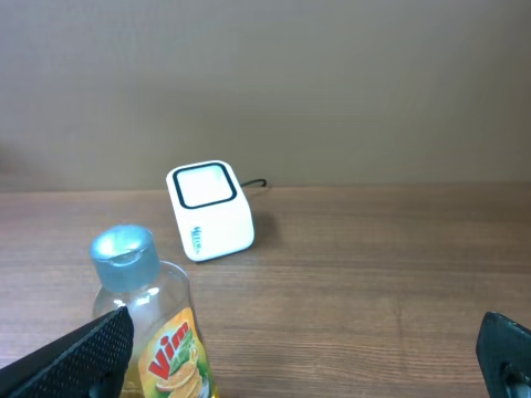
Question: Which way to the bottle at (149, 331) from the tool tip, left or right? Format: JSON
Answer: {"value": "left"}

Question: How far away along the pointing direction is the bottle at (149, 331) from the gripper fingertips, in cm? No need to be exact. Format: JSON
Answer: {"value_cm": 8}

